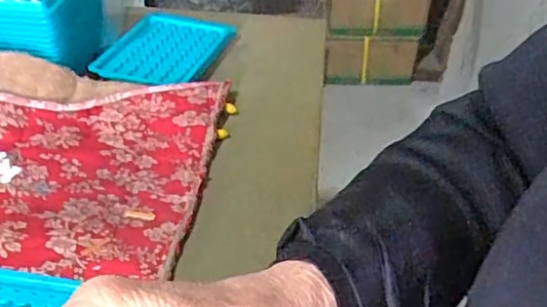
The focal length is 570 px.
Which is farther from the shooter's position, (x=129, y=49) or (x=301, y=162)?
(x=129, y=49)

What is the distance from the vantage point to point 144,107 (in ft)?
1.57

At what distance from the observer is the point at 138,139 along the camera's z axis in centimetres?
45.3

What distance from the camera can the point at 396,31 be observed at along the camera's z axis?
198.7 centimetres

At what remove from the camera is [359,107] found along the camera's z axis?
1.89m

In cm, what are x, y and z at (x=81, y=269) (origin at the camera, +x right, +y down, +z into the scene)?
(-12.0, 7.3, 34.2)

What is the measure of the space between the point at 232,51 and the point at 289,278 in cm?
39.8

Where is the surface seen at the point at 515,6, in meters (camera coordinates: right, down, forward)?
(0.506, -0.313, 1.362)

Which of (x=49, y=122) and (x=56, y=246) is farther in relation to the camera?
(x=49, y=122)

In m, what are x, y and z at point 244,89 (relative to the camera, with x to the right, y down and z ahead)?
(-0.028, -0.059, 0.534)

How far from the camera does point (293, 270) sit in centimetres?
22.4

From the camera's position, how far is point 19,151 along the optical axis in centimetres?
43.0

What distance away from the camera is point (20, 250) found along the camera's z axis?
346 mm

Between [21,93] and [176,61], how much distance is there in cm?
15.3

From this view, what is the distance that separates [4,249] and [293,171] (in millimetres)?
244

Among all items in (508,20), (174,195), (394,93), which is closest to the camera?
(174,195)

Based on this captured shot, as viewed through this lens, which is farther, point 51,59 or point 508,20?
point 508,20

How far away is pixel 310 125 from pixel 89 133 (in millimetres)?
191

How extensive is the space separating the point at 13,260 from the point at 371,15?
1718mm

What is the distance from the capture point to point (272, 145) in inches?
19.44

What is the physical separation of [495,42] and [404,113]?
0.48 metres

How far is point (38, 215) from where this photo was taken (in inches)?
14.76

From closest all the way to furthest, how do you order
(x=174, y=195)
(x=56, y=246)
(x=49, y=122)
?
1. (x=56, y=246)
2. (x=174, y=195)
3. (x=49, y=122)
